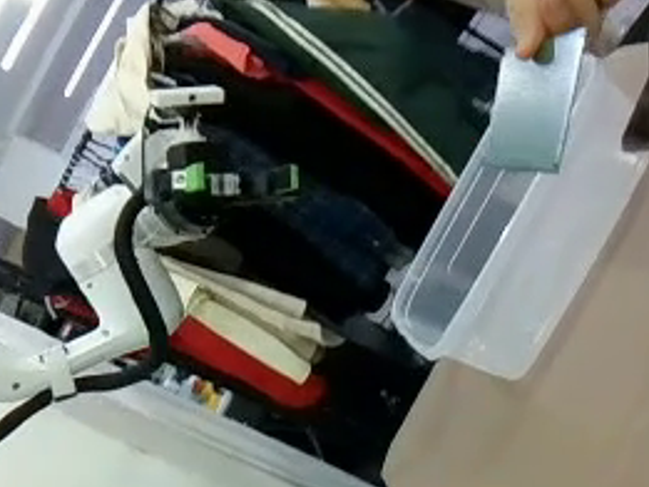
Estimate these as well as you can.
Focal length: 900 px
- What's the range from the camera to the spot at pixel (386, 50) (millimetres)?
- 1947mm.
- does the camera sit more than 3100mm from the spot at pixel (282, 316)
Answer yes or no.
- No.
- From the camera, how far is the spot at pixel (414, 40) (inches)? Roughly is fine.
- 78in.
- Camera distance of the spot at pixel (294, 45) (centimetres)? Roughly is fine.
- 195cm.
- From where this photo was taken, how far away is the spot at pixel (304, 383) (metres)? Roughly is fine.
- 2.14m.
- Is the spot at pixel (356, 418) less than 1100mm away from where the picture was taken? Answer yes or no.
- No.
